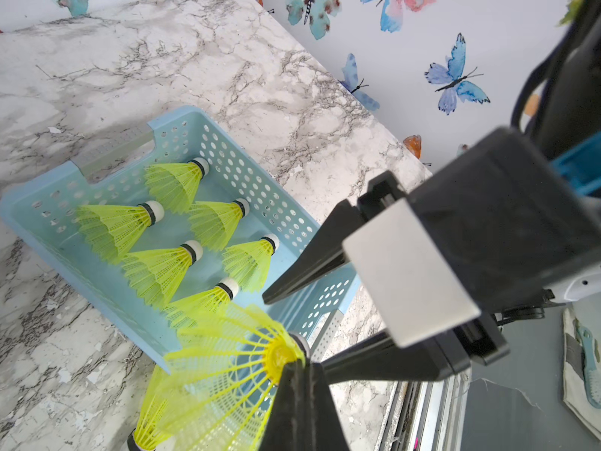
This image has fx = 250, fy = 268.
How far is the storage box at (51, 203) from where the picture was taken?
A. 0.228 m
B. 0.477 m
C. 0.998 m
A
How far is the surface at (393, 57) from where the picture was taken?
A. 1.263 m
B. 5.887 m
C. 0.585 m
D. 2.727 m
C
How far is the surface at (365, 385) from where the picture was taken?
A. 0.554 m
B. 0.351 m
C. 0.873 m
B
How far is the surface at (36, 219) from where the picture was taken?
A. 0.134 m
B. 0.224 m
B
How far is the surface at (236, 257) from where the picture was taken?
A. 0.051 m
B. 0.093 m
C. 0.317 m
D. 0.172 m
C
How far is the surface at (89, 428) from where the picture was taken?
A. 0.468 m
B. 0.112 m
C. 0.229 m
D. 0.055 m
C
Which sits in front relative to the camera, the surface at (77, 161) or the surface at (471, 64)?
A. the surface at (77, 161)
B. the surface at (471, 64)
A
